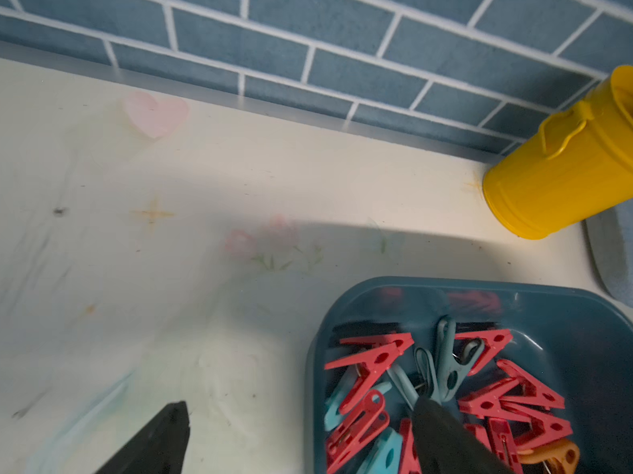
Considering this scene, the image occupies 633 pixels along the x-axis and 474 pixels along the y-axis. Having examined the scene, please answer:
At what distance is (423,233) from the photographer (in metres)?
0.26

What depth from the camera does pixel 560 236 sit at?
315mm

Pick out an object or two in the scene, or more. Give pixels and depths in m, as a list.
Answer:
- clothespins [382,370]: 0.185 m

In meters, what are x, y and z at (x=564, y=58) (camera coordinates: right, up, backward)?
(0.228, 0.155, -0.274)

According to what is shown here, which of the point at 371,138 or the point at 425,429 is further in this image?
the point at 371,138

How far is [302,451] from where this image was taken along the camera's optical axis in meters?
0.17

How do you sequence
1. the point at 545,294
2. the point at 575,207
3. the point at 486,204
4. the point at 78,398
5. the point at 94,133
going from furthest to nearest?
the point at 486,204
the point at 575,207
the point at 94,133
the point at 545,294
the point at 78,398

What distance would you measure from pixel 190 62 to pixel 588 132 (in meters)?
0.33

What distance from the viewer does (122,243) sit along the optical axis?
0.18m

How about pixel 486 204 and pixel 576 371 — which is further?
pixel 486 204

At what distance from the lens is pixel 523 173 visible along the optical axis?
27.0cm

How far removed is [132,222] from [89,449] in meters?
0.13

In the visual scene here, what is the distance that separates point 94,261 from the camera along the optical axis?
0.573 ft

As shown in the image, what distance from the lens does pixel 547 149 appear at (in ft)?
0.83

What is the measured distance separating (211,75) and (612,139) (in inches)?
12.57

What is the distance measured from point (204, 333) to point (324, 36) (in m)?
0.24

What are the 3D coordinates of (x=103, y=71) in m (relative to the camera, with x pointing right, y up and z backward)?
(-0.187, 0.135, -0.231)

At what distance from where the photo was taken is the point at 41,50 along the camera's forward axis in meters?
0.21
